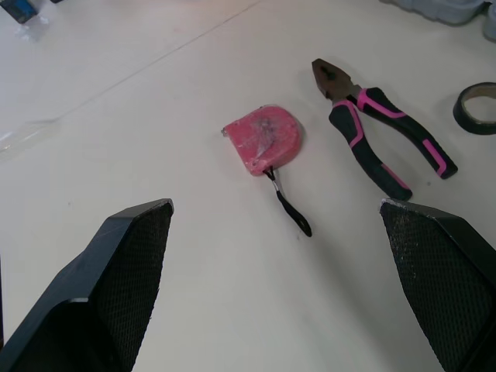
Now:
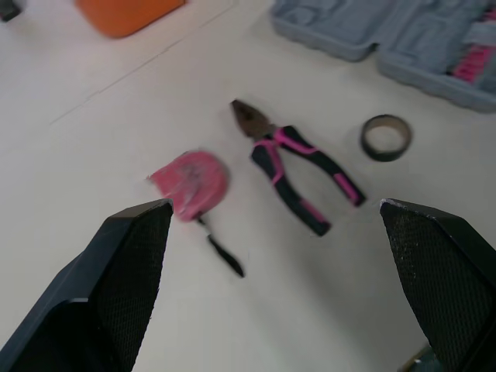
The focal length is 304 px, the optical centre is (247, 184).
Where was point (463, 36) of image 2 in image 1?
out of view
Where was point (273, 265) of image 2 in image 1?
[345, 228]
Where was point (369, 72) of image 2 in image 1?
[473, 36]
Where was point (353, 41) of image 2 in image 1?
[457, 1]
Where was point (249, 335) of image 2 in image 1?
[313, 293]
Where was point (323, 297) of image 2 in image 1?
hidden
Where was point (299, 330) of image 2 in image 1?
[368, 296]
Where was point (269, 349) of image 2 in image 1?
[333, 311]
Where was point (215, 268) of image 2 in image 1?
[281, 224]
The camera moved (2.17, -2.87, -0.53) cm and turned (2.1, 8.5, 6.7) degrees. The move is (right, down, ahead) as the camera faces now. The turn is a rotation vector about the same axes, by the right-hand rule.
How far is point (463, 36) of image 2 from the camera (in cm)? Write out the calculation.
Match in image 1: out of view, so can't triangulate
Depth by eye ≈ 28.7 cm
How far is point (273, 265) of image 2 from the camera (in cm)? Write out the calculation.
Match in image 1: (345, 228)
Lens distortion: small
Corrected for the turn = (345, 228) rotated by (-2.1, -8.5, -6.7) degrees = (303, 229)
Parallax in y = 229 - 265 = -36 px
Pixels from centre = 229 - 184 = 45 px
Depth = (focal length × move down - pixels from centre × move ahead) / parallax = (304 × (-2.87) - 45 × (-0.53)) / (-36) = (-872.48 - (-23.85)) / (-36) = -848.63 / (-36) = 23.6 cm
